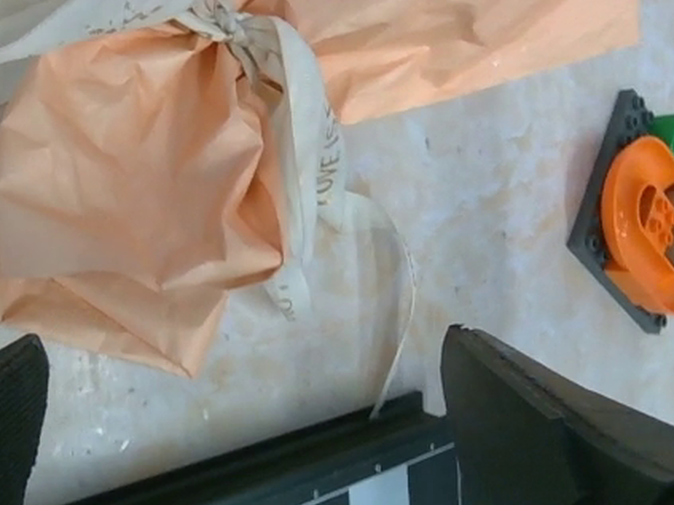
Of the surface at 156,101 and the surface at 59,179, which is a longer way from the camera? surface at 156,101
How far back from the lens is the surface at 215,416 (mm)? A rough figure will do. 291
Range to the surface at 220,199 (mm)? A rough figure will do. 223
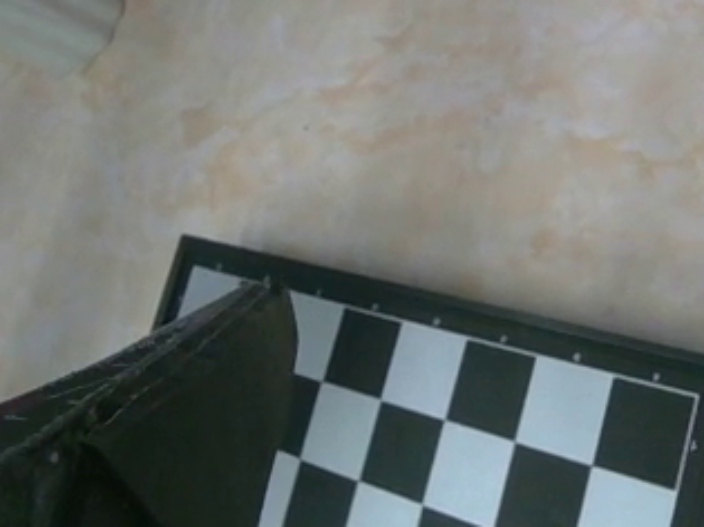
Of the surface at 23,112 and the surface at 626,403, which is a longer way from the camera? surface at 23,112
How far back from the lens is the surface at 367,476 (mm)? A rough figure will do. 437
Range to the surface at 604,146 (mm)? A rough figure will do. 436
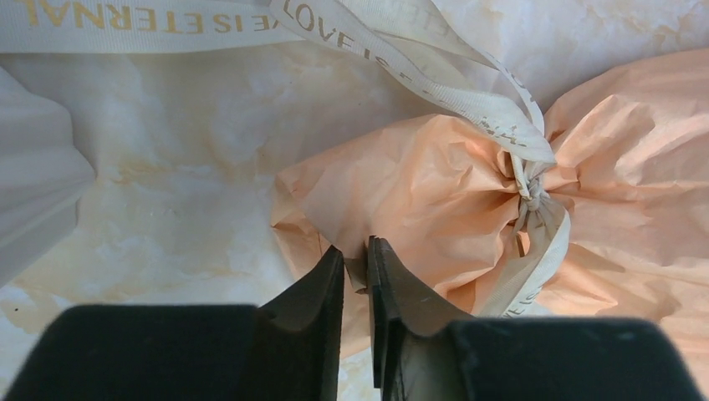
Of the surface at 563,29 and the surface at 1,208, which is a longer way from the camera? surface at 563,29
How far back from the lens is the surface at 576,60 (mm)? A rough figure will do. 233
Range to the surface at 410,307 (mm)? A rough figure will do. 80
